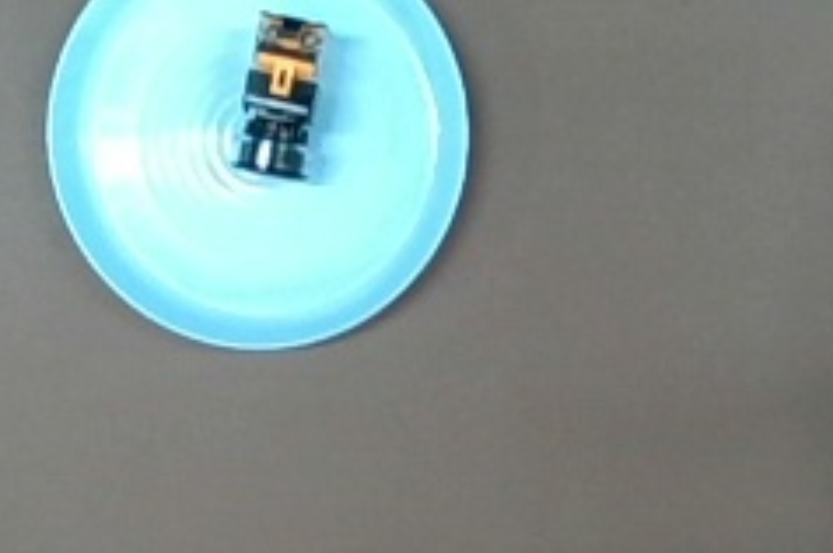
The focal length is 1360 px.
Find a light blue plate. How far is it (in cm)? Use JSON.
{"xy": [246, 260], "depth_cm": 61.2}
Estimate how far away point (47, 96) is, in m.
0.61
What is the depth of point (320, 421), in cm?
62.9
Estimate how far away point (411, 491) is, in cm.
63.3
